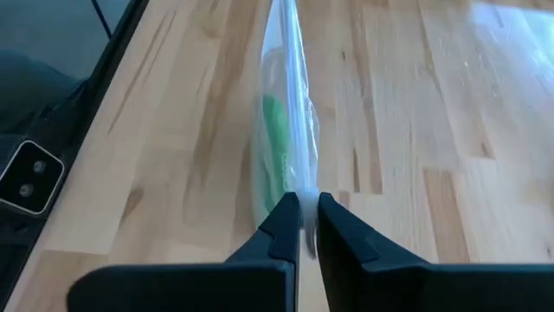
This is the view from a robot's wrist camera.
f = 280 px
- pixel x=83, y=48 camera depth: 28.6cm.
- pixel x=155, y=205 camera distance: 22.4cm.
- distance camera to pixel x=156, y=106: 26.5cm.
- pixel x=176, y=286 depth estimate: 3.5cm.
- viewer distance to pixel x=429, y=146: 29.1cm.
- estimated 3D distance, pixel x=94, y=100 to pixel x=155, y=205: 12.2cm.
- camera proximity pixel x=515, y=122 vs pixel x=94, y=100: Pixel x=94, y=100.
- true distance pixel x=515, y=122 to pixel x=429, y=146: 12.6cm.
